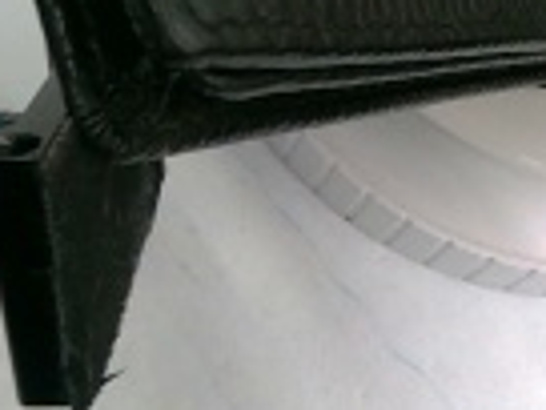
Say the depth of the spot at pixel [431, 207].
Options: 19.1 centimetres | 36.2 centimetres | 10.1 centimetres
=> 19.1 centimetres
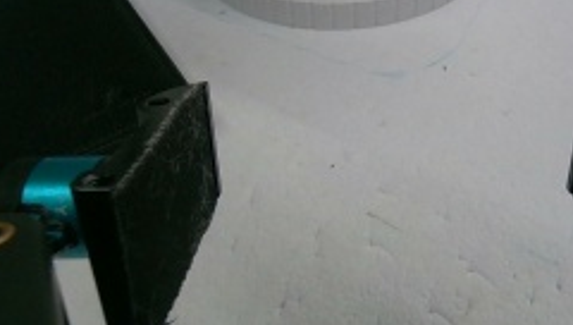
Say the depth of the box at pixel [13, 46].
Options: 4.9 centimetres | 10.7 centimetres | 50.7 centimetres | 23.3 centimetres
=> 23.3 centimetres
